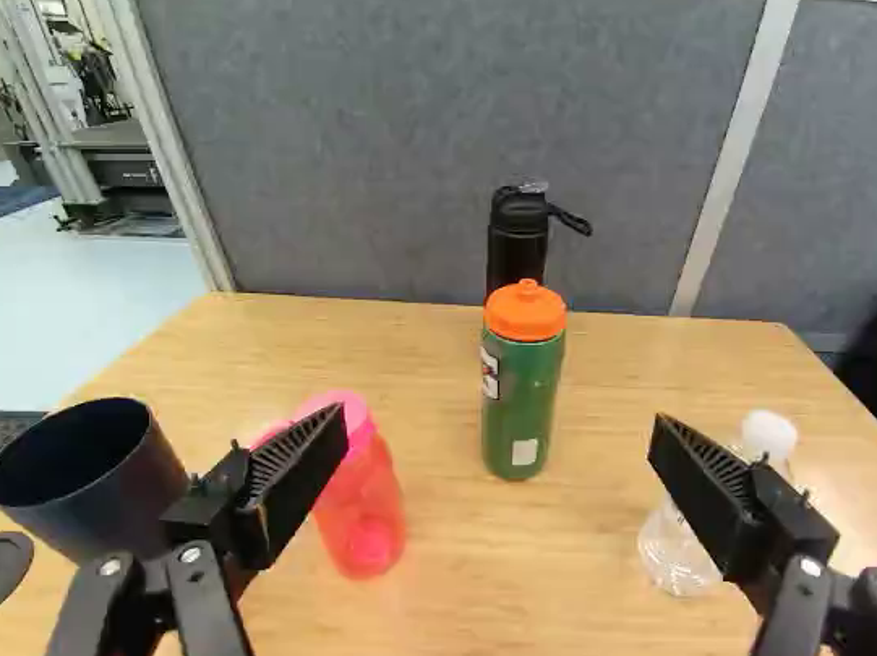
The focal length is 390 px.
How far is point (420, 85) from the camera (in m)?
0.538
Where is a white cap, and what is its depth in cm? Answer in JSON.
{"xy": [769, 433], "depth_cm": 22.7}
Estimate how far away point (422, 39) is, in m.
0.508
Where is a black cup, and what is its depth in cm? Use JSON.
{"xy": [81, 501], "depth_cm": 21.6}
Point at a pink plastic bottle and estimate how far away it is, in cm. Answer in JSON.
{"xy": [359, 511], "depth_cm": 28.2}
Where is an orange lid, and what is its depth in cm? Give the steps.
Pixel: (521, 311)
Edge pixels: (485, 310), (564, 310)
Apparent span = 564 - 485 = 79 px
Physical span ≈ 6.4 cm
Depth = focal length × physical span / apparent span = 390 × 6.4 / 79 = 31.6 cm
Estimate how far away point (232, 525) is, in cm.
11.1
